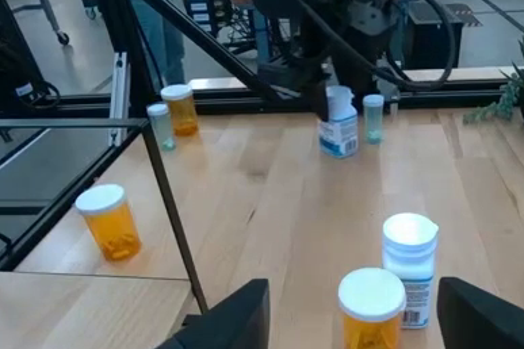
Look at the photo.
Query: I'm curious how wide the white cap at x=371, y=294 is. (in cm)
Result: 4.4 centimetres
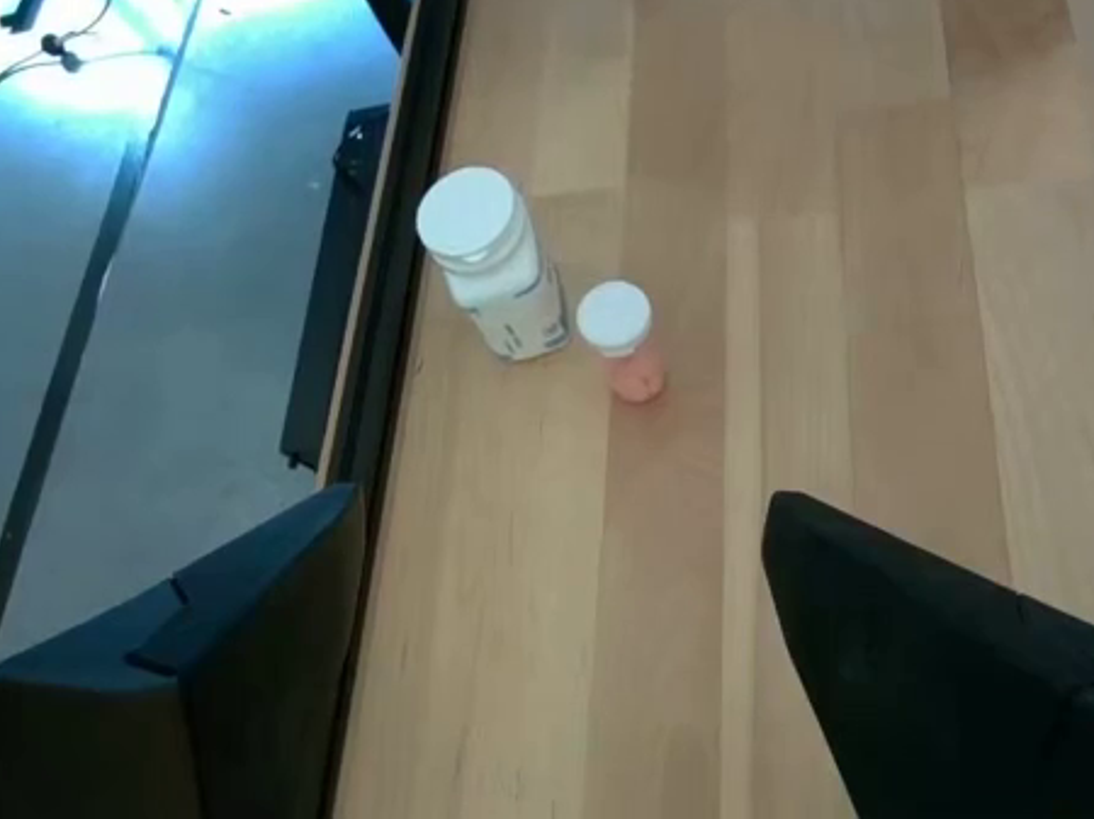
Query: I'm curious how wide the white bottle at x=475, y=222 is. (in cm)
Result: 3.6 centimetres
